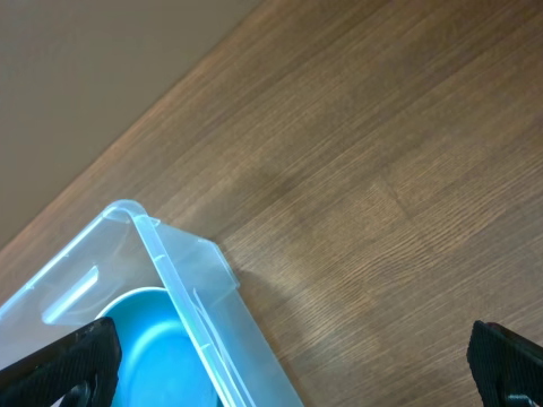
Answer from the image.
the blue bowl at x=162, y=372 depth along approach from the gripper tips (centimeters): 20.0
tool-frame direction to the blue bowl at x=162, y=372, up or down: down
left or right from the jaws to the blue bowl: left
